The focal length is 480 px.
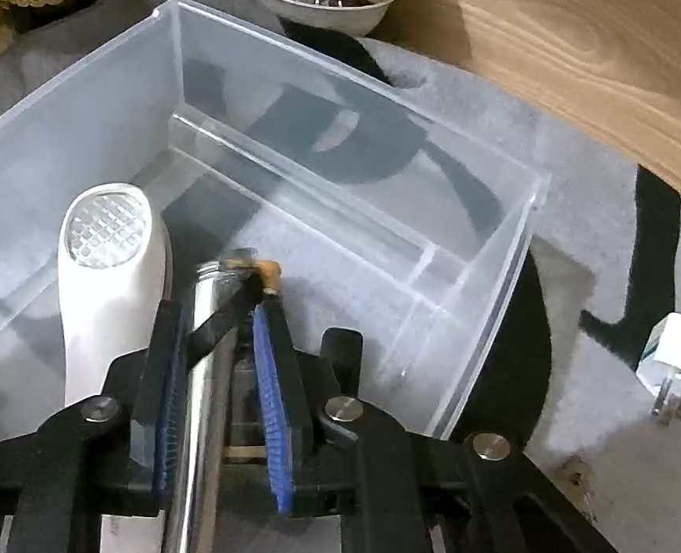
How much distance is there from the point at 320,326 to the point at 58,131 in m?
0.13

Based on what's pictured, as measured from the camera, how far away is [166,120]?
0.21m

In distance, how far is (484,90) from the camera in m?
0.29

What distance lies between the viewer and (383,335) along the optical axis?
197mm

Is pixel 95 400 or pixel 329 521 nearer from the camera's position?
pixel 95 400

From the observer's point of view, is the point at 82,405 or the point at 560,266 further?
the point at 560,266

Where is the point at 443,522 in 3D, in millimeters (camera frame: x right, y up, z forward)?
(20, -43, 75)

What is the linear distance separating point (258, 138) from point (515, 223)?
0.389ft

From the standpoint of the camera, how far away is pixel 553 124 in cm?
29.2

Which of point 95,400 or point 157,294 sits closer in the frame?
point 95,400

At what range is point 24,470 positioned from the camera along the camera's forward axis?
0.06 metres

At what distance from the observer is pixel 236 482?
15.7 centimetres

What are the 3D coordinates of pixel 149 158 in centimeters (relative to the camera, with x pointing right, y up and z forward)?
(-9.0, 5.6, 21.1)

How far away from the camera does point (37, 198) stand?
0.518 feet

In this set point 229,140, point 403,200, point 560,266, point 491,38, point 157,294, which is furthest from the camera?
point 491,38

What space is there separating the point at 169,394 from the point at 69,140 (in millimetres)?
125

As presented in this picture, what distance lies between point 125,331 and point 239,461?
0.188ft

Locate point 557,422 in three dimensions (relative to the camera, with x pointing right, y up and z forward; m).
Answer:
(0.100, -0.067, 0.195)

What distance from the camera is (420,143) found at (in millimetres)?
165

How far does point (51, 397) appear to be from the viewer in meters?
0.15

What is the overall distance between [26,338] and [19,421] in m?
0.04

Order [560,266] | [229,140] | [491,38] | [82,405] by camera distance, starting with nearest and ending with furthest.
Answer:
[82,405] → [229,140] → [560,266] → [491,38]

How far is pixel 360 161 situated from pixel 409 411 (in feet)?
0.33
